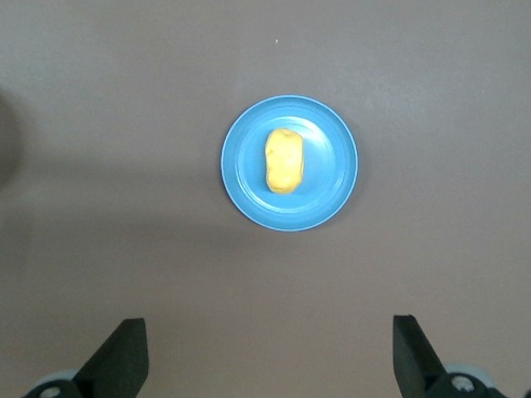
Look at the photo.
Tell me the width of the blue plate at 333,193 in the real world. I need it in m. 0.199 m
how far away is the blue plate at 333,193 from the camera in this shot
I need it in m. 0.617 m
